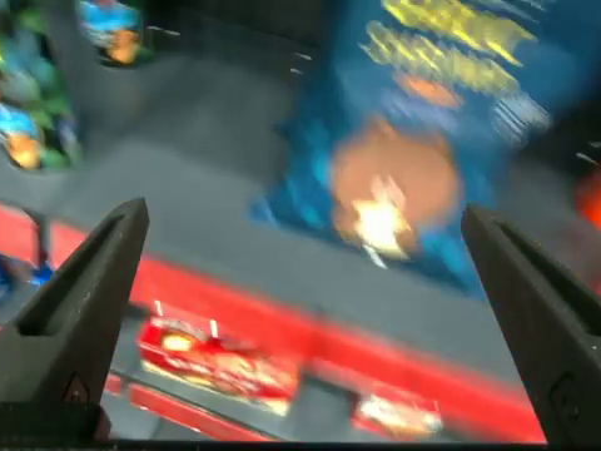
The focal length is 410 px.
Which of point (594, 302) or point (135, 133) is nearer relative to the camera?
point (594, 302)

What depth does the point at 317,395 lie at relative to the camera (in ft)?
2.199

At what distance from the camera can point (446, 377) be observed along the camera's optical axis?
0.323 metres

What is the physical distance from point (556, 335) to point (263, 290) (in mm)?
250

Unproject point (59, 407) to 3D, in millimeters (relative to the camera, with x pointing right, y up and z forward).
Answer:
(-36, -28, 59)

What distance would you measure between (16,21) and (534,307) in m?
0.332

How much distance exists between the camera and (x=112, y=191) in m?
0.351

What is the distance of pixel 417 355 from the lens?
1.043ft

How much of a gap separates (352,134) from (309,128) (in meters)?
0.040

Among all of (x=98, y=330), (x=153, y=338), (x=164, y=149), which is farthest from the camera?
(x=153, y=338)

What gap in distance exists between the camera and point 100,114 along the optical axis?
40.9 cm

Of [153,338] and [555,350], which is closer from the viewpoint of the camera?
[555,350]

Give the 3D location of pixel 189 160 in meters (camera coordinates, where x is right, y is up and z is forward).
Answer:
(-0.108, 0.063, 0.391)

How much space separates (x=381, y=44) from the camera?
10.34 inches

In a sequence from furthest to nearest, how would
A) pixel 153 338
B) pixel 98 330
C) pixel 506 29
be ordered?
1. pixel 153 338
2. pixel 506 29
3. pixel 98 330

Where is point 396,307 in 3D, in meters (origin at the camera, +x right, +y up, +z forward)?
(0.078, -0.067, 0.335)

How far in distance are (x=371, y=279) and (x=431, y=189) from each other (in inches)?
3.70

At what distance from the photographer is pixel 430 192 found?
297mm

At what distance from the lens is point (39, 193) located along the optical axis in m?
0.334

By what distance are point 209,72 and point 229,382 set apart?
43.4 centimetres

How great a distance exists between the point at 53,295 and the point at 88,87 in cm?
43.1

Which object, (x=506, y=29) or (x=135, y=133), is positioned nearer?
(x=506, y=29)

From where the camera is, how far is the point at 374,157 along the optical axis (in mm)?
290
